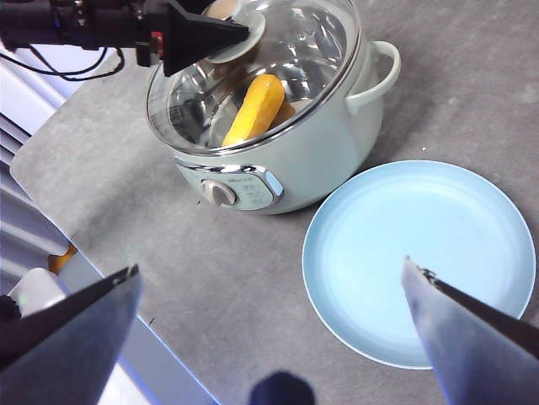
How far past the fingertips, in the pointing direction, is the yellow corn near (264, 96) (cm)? I'd say 33.4cm.
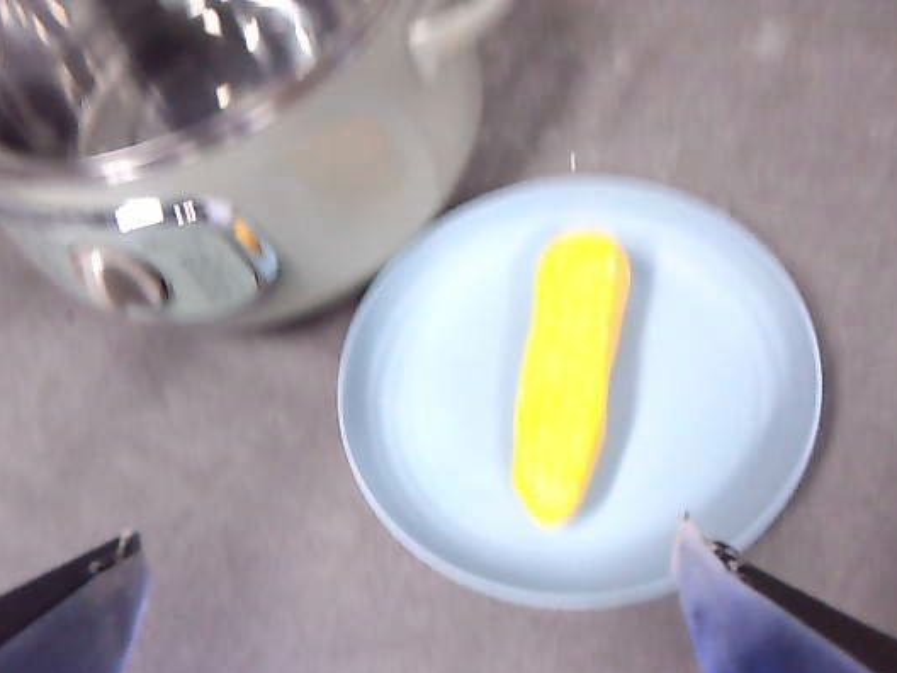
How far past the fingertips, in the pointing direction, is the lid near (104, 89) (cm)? I'd say 32.4cm.
